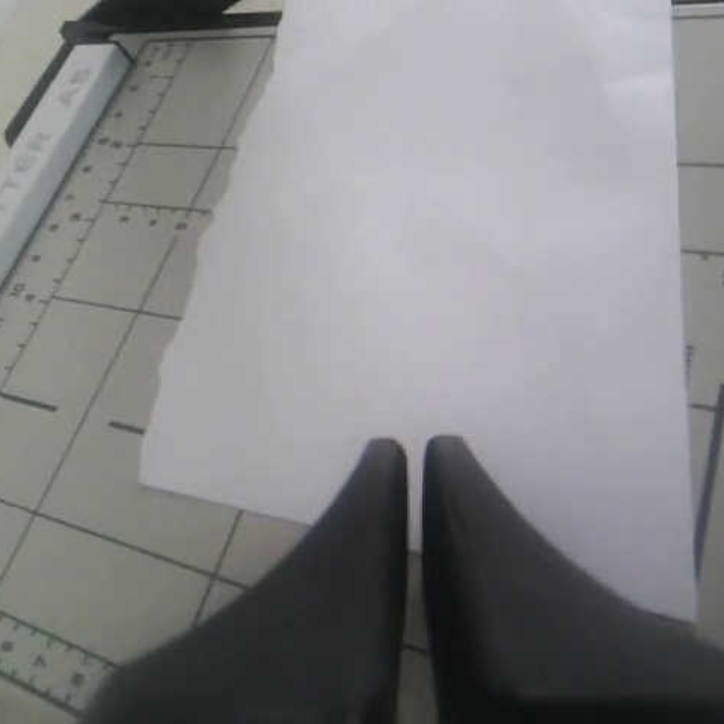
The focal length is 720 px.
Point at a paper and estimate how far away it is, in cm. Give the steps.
Position in the image: (439, 249)
Edges: (189, 309), (679, 309)
Apparent size = 679 − 189 = 490 px
Physical size ≈ 10.9 cm
Distance from the camera = focal length × physical size / apparent size = 720 × 10.9 / 490 = 16.0 cm
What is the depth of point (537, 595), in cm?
7.1
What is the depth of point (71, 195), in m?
0.209
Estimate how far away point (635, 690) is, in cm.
5.1
